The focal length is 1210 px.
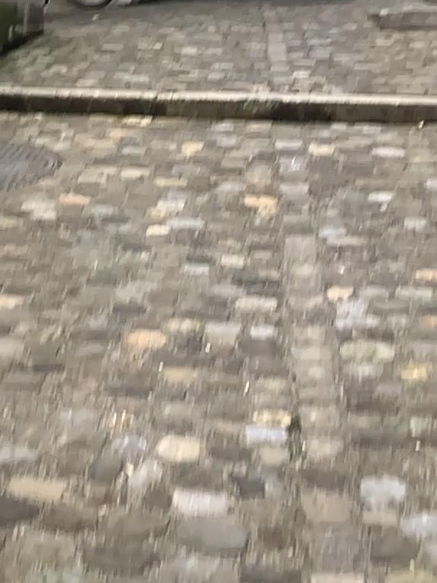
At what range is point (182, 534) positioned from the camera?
2.03m

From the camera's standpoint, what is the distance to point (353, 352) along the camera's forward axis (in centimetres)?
265

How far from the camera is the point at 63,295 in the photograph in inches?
114

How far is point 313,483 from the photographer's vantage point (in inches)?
85.8

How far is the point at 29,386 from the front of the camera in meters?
2.46

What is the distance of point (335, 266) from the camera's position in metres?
3.10

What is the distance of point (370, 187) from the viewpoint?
3715 millimetres

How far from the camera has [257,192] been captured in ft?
12.0
